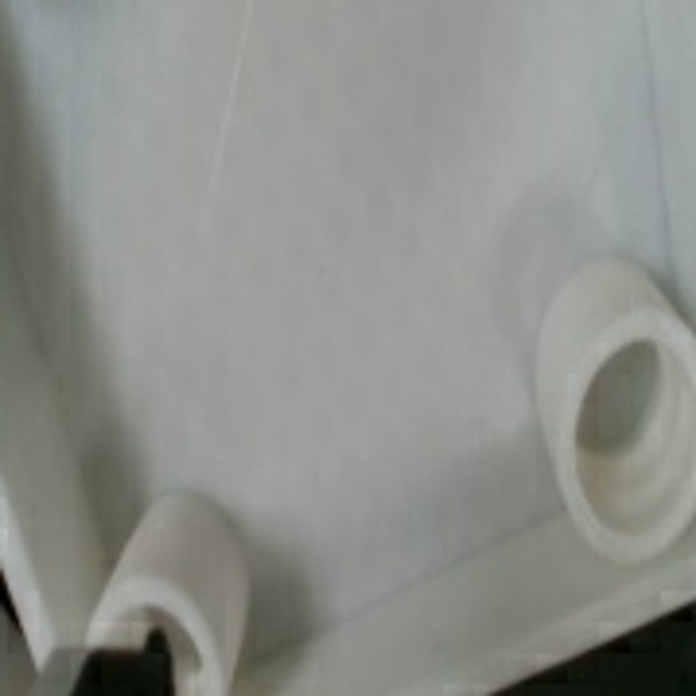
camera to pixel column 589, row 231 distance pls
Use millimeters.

147 mm

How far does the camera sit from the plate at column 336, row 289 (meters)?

0.153 m

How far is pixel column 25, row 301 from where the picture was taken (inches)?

6.1 in

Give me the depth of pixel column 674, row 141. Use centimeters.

13.4 cm

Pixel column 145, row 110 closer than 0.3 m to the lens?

Yes

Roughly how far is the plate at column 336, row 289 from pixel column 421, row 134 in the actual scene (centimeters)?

3.0 cm

